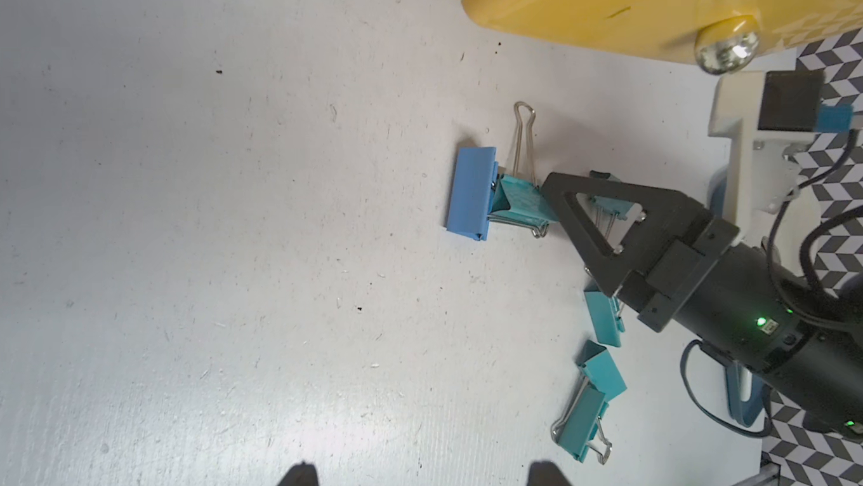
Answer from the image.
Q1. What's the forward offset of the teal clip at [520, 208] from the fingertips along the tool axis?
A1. ~19.7 cm

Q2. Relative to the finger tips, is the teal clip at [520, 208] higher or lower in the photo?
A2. higher

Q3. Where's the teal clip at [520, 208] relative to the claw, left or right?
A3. right

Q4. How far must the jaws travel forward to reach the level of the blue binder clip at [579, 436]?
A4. ~17.7 cm

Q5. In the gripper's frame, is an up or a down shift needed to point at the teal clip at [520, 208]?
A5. down

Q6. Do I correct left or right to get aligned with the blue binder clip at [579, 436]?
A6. right

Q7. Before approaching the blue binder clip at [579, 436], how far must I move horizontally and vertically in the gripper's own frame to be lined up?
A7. 14.2 cm to the right, 20.4 cm down

